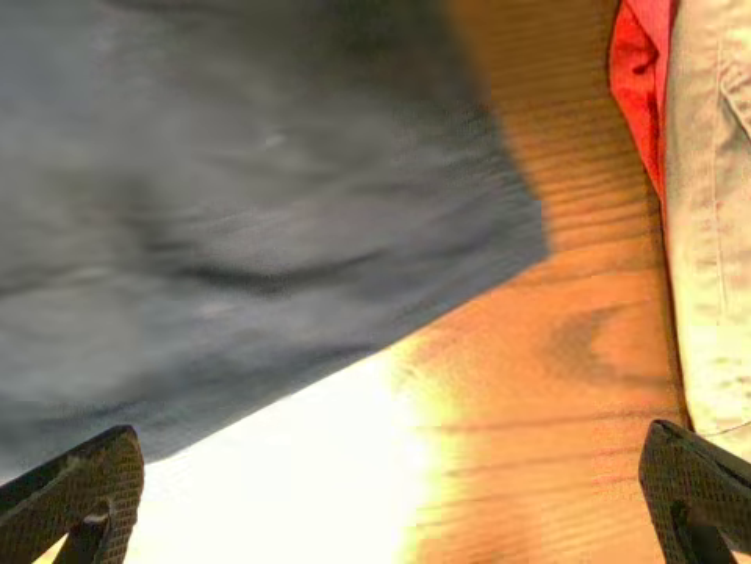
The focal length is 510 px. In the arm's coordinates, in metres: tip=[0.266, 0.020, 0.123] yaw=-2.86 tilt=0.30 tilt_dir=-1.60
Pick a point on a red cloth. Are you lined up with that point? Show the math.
Red cloth: at (643, 25)
Going straight down, the gripper lands at: (359, 313)
Gap right in the picture ≈ 0.113 m
Gap up in the picture ≈ 0.120 m
Picture right, in the arm's axes = (cos(yaw), sin(yaw)) = (cos(-2.86), sin(-2.86)) = (-0.961, -0.278)
Picture up, in the arm's axes = (-sin(yaw), cos(yaw)) = (0.278, -0.961)
Move = gap right · picture right + gap up · picture up = 0.113 · (-0.961, -0.278) + 0.120 · (0.278, -0.961) = (-0.075, -0.147) m
New position = tip + move = (0.266, 0.020) + (-0.075, -0.147) = (0.191, -0.127) m
Length of the move = √((-0.075)² + (-0.147)²) = 0.165 m
Lined up (within 0.02 m)? 0.165 ≥ 0.02, so no
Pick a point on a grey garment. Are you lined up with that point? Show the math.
Grey garment: at (208, 190)
Going straight down, the gripper lands at: (359, 313)
Gap right in the picture ≈ -0.063 m
Gap up in the picture ≈ 0.055 m
Picture right, in the arm's axes = (cos(yaw), sin(yaw)) = (cos(-2.86), sin(-2.86)) = (-0.961, -0.278)
Picture up, in the arm's axes = (-sin(yaw), cos(yaw)) = (0.278, -0.961)
Move = gap right · picture right + gap up · picture up = -0.063 · (-0.961, -0.278) + 0.055 · (0.278, -0.961) = (0.076, -0.035) m
New position = tip + move = (0.266, 0.020) + (0.076, -0.035) = (0.342, -0.015) m
Length of the move = √(0.076² + (-0.035)²) = 0.084 m
Lined up (within 0.02 m)? 0.084 ≥ 0.02, so no
